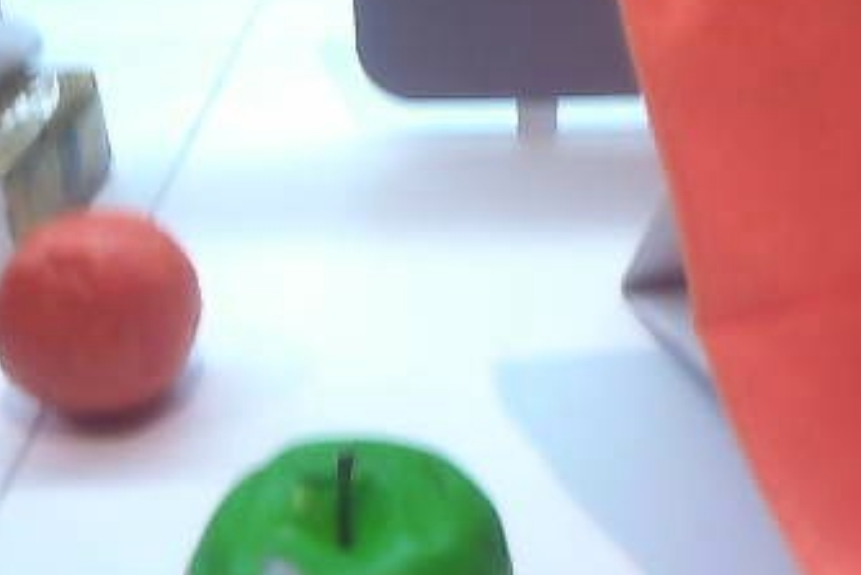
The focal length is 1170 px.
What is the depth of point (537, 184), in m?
0.61
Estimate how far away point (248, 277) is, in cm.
52.5
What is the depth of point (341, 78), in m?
0.76
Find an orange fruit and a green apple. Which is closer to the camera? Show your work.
Orange fruit: pixel (94, 310), depth ≈ 39.5 cm
Green apple: pixel (382, 524), depth ≈ 27.4 cm
Depths: 27.4 < 39.5
Answer: green apple
